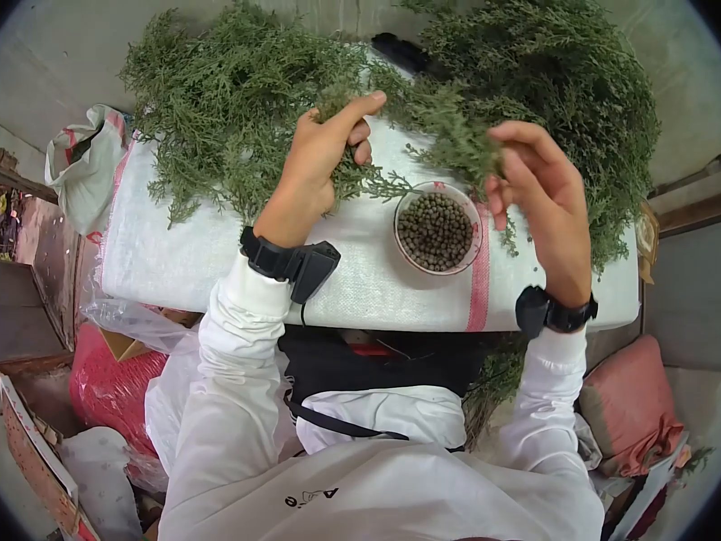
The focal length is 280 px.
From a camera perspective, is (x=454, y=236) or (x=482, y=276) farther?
(x=482, y=276)

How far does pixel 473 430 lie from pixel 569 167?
122.0 cm

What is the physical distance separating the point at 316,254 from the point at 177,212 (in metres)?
0.240

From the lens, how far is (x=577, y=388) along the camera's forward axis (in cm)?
27.3

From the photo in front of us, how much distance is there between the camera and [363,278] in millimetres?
352

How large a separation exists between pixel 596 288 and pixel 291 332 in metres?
0.647

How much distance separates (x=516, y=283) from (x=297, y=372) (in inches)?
18.35

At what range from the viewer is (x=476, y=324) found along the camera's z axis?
364 millimetres

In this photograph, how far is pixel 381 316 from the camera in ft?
1.156

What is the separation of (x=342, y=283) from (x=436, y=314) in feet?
0.433

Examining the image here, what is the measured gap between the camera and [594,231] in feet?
1.127

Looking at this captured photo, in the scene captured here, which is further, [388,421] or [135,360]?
[135,360]

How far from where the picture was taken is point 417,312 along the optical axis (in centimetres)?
35.9

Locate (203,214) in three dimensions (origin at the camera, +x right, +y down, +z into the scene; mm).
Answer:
(-221, -79, 340)

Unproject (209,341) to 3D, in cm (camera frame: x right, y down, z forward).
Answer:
(-17.4, 8.3, 28.0)

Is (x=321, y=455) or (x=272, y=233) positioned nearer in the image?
(x=272, y=233)

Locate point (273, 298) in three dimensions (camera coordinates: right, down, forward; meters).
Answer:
(-0.091, 0.030, 0.279)

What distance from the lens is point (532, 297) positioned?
231mm

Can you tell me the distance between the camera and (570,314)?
0.219 metres

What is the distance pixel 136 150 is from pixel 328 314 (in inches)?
17.31

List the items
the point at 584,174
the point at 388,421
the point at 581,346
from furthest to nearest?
the point at 388,421, the point at 584,174, the point at 581,346

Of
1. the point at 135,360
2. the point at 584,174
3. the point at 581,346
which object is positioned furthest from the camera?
the point at 135,360

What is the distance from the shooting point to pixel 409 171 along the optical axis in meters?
0.379
